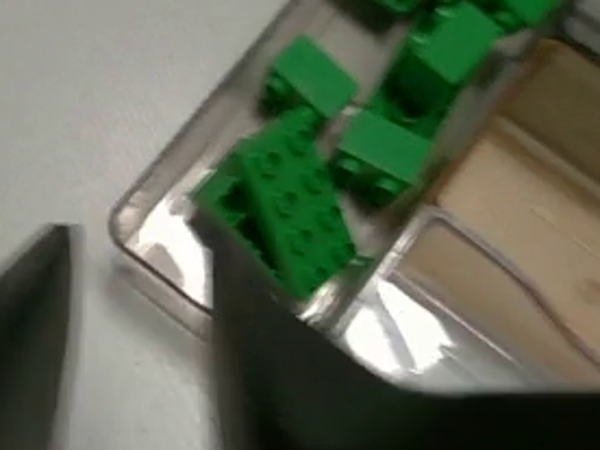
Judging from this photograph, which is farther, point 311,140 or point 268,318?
point 311,140

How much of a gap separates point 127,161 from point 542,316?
0.571ft

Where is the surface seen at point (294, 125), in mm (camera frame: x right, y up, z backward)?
(-3, 36, -308)

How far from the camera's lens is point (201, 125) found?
0.345m

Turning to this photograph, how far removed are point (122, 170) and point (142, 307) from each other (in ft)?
0.181

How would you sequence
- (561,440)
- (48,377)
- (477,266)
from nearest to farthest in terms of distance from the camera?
(561,440) < (48,377) < (477,266)

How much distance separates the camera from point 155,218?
33.3 centimetres

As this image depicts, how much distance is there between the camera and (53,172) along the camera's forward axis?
329 mm

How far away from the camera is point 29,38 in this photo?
34.0 cm

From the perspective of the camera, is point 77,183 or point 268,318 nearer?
point 268,318

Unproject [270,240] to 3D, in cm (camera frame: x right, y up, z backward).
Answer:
(-1.1, -0.5, -30.9)

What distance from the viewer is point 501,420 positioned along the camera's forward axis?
0.117 ft

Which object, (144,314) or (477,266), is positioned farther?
(477,266)

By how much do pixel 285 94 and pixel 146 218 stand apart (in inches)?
2.86

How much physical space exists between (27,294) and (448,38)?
0.248 meters

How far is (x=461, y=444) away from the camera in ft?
0.124

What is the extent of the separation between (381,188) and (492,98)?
5.1 cm

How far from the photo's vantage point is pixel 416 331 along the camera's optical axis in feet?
1.122

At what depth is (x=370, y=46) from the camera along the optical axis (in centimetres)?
36.8

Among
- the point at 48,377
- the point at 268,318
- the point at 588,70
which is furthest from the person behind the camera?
the point at 588,70

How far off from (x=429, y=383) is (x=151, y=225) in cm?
12.2

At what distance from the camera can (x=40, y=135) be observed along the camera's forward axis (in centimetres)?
33.1

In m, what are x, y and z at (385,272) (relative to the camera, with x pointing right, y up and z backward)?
(0.032, -0.018, -0.344)
